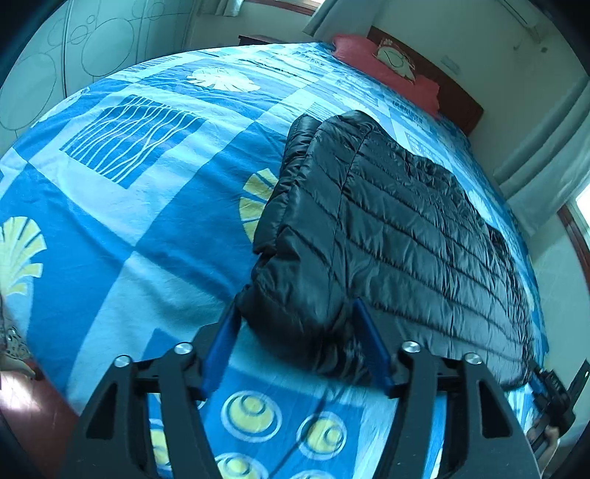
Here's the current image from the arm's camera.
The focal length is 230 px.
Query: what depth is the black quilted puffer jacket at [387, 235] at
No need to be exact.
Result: 16 cm
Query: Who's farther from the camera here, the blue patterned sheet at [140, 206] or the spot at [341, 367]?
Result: The blue patterned sheet at [140, 206]
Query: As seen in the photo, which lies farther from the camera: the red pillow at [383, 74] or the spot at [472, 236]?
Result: The red pillow at [383, 74]
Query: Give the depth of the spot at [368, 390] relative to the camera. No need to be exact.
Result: 13 cm
